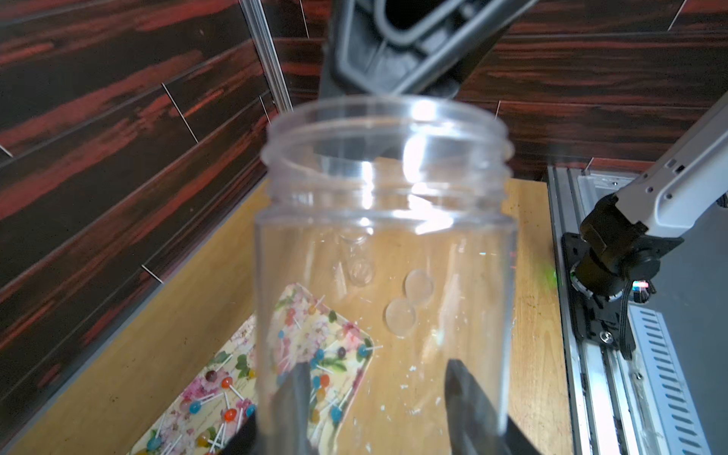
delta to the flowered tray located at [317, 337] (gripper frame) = left: 1.3 centimeters / up: 4.1 centimeters / back: 2.0 centimeters
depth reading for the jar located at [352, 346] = 5.8 centimeters
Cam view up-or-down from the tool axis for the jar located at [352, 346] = up
